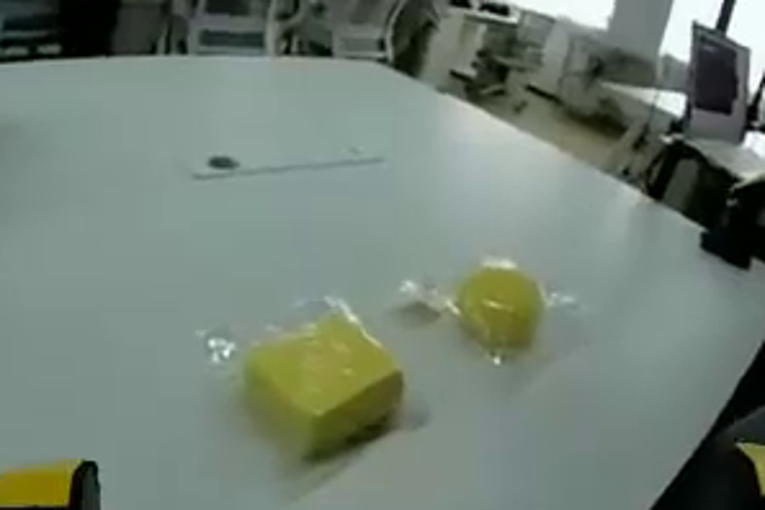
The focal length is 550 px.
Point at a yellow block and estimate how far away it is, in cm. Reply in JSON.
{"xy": [498, 300], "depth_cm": 46.4}
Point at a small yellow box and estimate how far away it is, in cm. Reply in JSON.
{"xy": [320, 385], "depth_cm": 32.2}
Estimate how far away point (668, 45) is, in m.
4.480
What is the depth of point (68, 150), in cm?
58.6
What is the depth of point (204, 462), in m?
0.287
